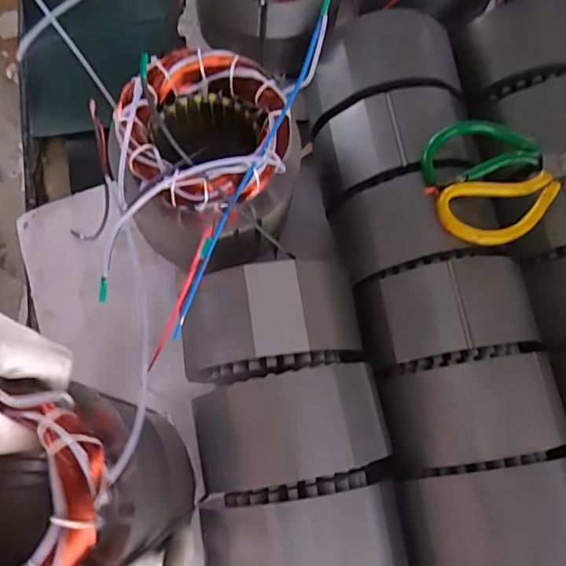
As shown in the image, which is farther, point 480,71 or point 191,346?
point 480,71

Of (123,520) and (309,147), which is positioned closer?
(123,520)

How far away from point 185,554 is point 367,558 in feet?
0.400

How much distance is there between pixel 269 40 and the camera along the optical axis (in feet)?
1.697

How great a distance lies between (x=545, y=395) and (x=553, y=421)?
1.9cm

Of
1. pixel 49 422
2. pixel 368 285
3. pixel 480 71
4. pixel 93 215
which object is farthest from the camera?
pixel 93 215

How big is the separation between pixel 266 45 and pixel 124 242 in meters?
0.250

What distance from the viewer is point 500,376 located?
1.242 ft

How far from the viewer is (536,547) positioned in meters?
0.409

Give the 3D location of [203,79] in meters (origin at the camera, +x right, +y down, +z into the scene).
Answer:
(-0.066, -0.168, 0.420)

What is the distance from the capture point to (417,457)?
1.269 ft

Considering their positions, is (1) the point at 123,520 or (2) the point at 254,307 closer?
(1) the point at 123,520

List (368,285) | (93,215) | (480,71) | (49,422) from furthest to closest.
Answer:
(93,215) > (480,71) > (368,285) > (49,422)

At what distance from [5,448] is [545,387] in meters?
0.381

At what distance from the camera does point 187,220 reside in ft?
1.387

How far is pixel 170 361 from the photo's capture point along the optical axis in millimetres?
504

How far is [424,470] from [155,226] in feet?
0.985

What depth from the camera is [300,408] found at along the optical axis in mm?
357

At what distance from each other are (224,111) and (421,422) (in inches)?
12.02

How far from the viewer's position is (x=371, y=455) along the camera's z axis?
365mm

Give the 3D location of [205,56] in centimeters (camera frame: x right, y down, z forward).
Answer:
(-6.2, -18.1, 40.5)

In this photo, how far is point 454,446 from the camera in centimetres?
37.6

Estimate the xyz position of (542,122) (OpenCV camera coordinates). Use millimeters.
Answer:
(226, -140, 442)
